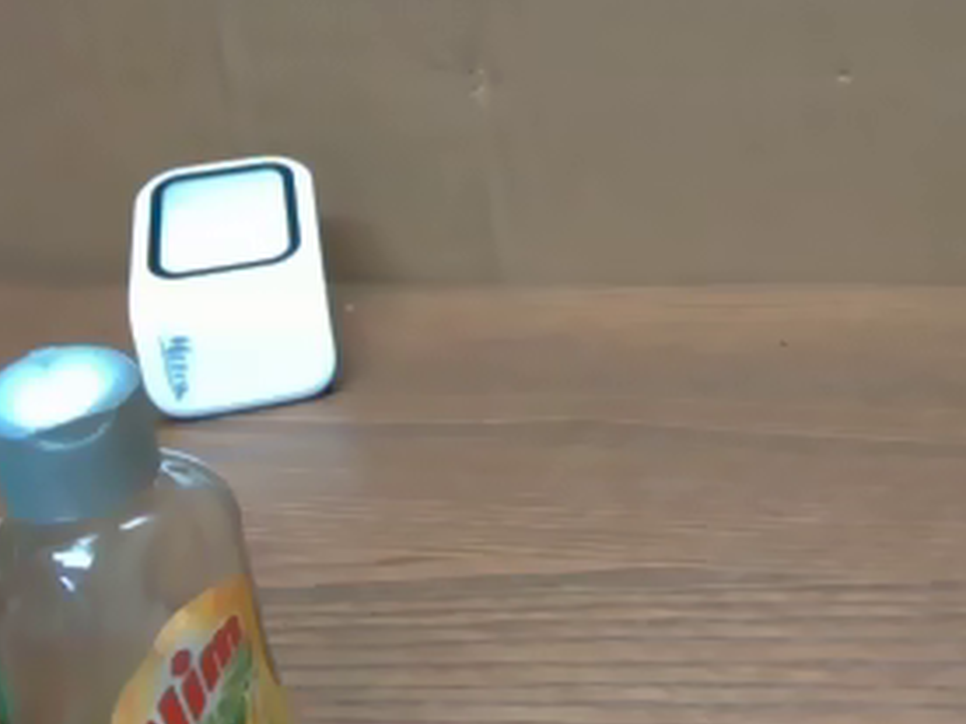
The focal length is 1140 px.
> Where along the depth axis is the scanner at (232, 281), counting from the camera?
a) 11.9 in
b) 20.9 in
b
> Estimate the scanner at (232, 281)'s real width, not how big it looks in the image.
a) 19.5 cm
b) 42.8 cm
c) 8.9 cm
c
